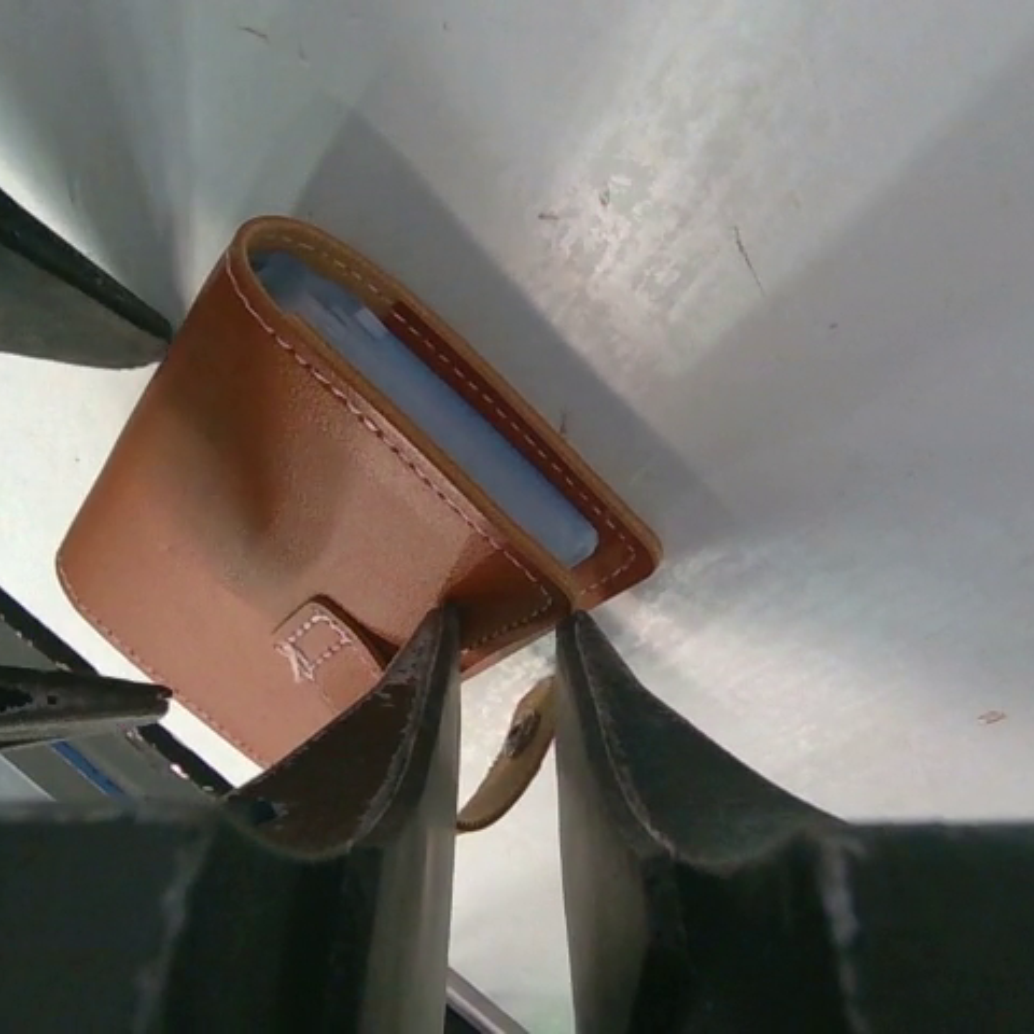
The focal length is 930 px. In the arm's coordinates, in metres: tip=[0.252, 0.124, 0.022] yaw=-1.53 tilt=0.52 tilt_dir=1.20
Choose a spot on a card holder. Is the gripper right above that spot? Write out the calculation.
Card holder: at (287, 522)
Spot straight below the gripper: (510, 622)
Error right in the image ~ -0.038 m
Error up in the image ~ 0.012 m
Image right, in the arm's axes = (cos(yaw), sin(yaw)) = (cos(-1.53), sin(-1.53)) = (0.041, -0.999)
Image up, in the arm's axes = (-sin(yaw), cos(yaw)) = (0.999, 0.041)
Move = error right * image right + error up * image up = -0.038 * (0.041, -0.999) + 0.012 * (0.999, 0.041) = (0.010, 0.038) m
Goal = tip + move = (0.252, 0.124) + (0.010, 0.038) = (0.262, 0.162) m
Length of the move = sqrt(0.010**2 + 0.038**2) = 0.039 m
Lined up (within 0.02 m)? 0.039 >= 0.02, so no
